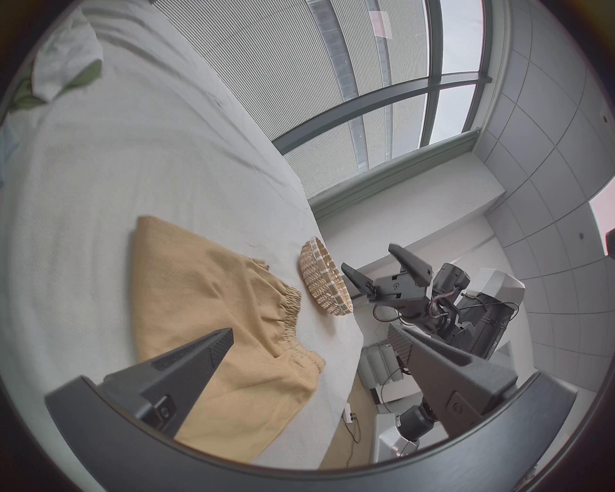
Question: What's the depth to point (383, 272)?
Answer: 7.0 feet.

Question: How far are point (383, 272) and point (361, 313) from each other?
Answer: 2.4 feet.

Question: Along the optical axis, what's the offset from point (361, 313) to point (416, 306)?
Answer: -6.9 feet.

